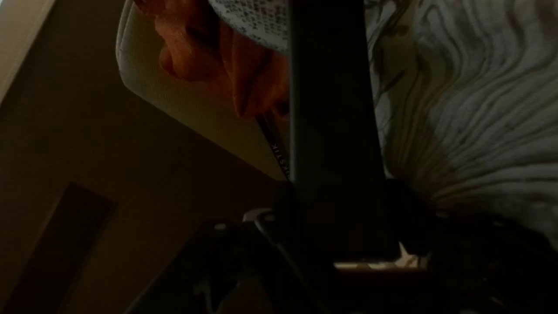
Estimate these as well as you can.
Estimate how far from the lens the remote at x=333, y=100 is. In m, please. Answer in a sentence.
The camera is separated from the remote at x=333, y=100 by 0.165 meters.
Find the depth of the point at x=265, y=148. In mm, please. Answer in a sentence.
The depth of the point at x=265, y=148 is 985 millimeters.
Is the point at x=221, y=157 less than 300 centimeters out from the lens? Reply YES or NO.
YES
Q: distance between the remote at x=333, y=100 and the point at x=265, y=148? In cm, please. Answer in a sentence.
The distance separating the remote at x=333, y=100 and the point at x=265, y=148 is roughly 82.3 centimeters.
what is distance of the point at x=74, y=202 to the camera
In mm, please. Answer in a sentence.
Relative to the camera, the point at x=74, y=202 sits at a depth of 1632 millimeters.
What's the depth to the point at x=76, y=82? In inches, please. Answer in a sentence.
Along the camera's viewing axis, the point at x=76, y=82 is 58.8 inches out.
